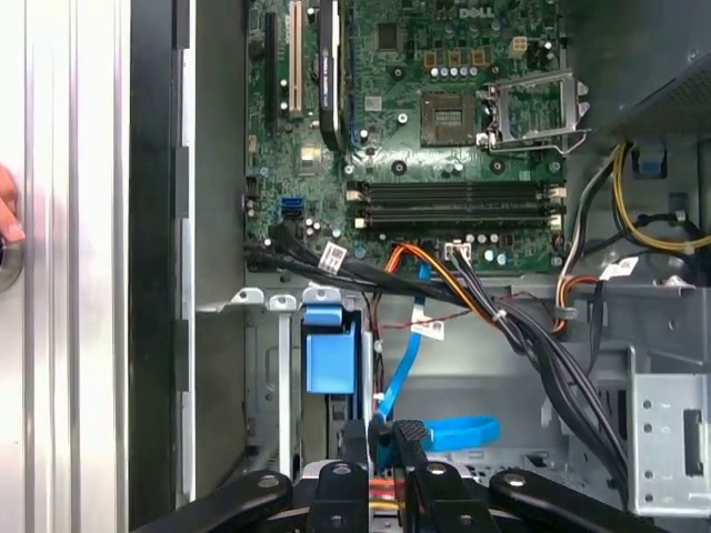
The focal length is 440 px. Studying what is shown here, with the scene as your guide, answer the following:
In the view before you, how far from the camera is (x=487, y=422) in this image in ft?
0.633

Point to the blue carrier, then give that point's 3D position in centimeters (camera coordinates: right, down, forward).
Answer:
[330, 358], at (-1.0, 3.9, 19.9)

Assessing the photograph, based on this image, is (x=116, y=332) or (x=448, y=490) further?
(x=116, y=332)

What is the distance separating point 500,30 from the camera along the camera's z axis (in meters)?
0.338

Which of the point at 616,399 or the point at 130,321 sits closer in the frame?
the point at 130,321

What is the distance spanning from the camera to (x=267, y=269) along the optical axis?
34.0cm

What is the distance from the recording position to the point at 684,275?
31.3 cm

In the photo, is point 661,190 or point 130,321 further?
point 661,190

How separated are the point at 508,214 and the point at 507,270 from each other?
0.141 ft

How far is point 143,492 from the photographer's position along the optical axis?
0.185 metres

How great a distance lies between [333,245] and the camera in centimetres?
26.6

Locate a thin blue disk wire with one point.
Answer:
[461,431]

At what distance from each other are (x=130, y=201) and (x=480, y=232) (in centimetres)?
23.8

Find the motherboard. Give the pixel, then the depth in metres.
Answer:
[444, 122], 0.339 metres

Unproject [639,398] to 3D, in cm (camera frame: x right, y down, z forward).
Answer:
(12.3, 5.5, 18.8)

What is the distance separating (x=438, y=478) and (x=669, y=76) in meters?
0.237

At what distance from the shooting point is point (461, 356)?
0.351m

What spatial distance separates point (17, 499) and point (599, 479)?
1.507 ft

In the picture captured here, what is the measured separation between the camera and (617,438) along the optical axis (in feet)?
0.735

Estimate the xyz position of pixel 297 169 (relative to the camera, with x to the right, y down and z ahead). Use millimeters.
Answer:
(-43, -79, 342)
